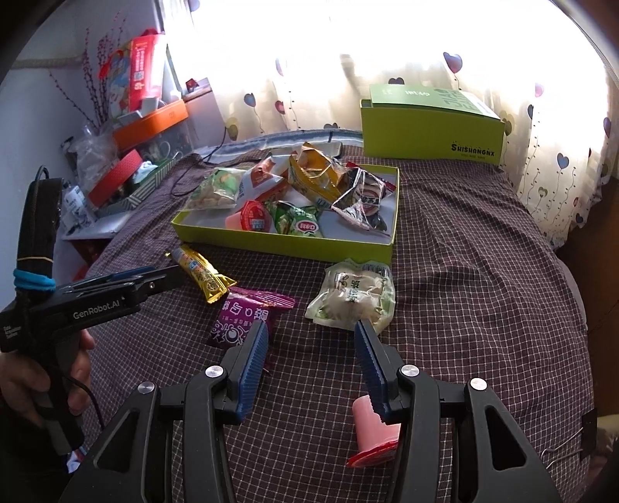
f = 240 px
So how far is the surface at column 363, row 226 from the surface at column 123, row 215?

24.2 inches

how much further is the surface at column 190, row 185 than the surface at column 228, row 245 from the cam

6.7 inches

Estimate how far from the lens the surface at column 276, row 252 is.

9.7 inches

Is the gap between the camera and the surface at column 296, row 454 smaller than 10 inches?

yes

